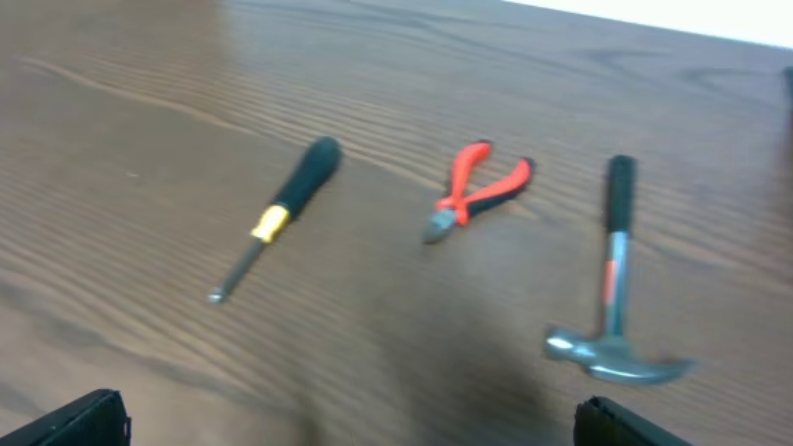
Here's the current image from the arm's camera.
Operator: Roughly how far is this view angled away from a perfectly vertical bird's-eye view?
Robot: 44°
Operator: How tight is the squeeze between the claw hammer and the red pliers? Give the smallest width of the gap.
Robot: 4.7cm
